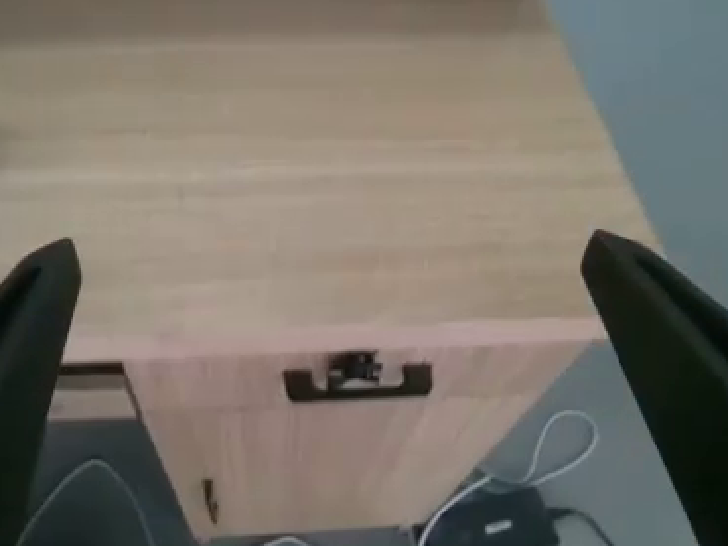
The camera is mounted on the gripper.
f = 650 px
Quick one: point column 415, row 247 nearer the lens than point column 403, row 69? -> yes
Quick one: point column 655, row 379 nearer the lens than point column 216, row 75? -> yes
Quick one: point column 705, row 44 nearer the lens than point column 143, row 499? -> no
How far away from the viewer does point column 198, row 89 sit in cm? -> 49.7 cm
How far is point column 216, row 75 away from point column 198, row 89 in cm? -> 2.1 cm
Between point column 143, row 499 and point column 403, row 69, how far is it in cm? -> 79.2 cm
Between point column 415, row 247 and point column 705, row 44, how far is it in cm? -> 205.7 cm
